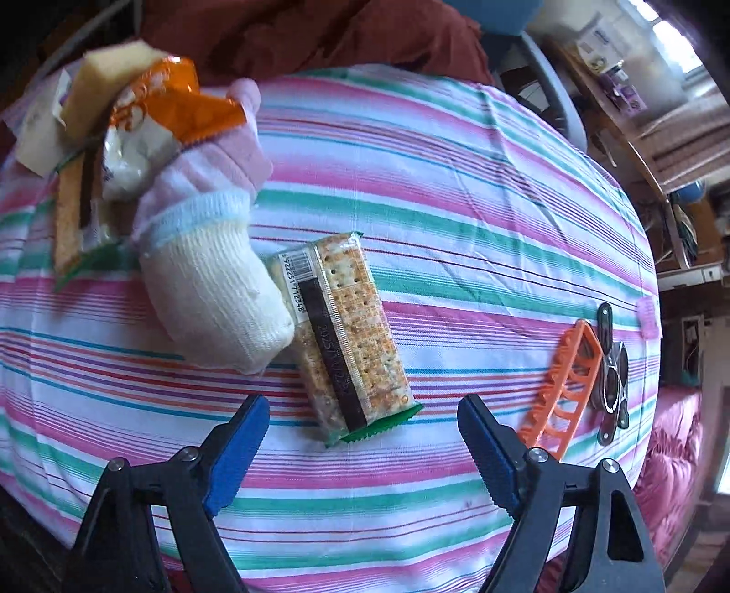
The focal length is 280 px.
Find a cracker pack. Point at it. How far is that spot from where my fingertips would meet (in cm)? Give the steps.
Where the fingertips would meet: at (363, 392), depth ~ 12.9 cm
Cracker pack: at (349, 329), depth ~ 13.8 cm
Forward = object depth - fingertip depth = 13.8 - 12.9 = 0.9 cm
Right of the fingertips ~ -0.7 cm
Down from the fingertips ~ -2.9 cm
Total distance = sqrt(forward**2 + right**2 + down**2) = sqrt(0.9**2 + (-0.7)**2 + (-2.9)**2) = 3.1 cm
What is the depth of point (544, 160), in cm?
22.0
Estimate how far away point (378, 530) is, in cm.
14.5
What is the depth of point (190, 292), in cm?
9.3
